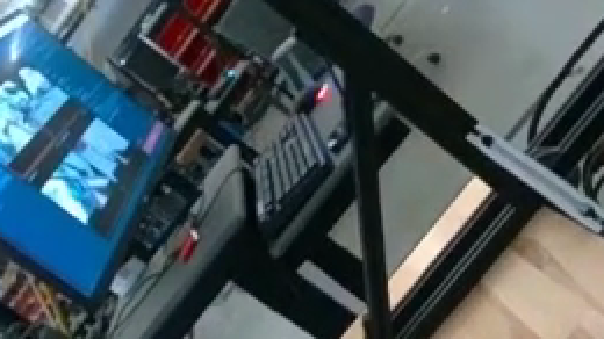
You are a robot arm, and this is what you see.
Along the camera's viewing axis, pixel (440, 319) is 0.76 metres out.
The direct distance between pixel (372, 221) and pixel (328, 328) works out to 0.58 metres.
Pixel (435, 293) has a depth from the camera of 0.77 metres.
